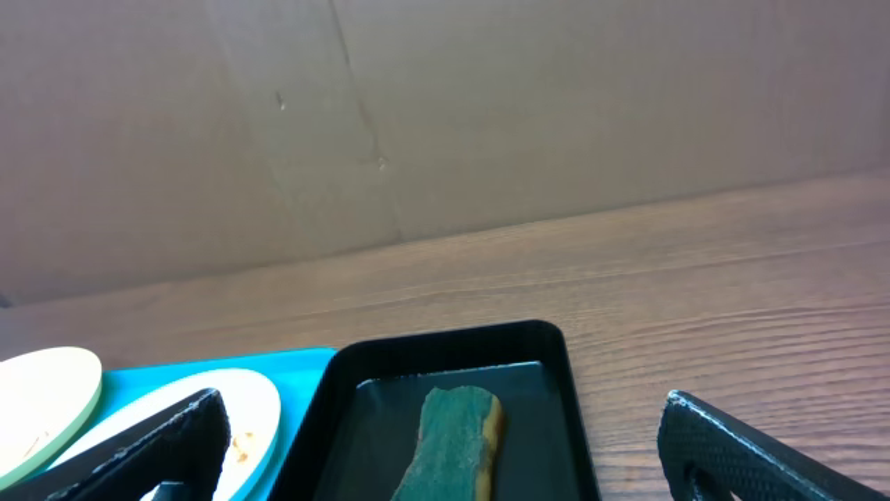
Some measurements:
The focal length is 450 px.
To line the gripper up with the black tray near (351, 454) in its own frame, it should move 6.5 cm to the left and 19.5 cm down.
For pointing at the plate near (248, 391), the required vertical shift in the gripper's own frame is down.
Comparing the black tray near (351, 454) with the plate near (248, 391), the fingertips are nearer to the black tray.
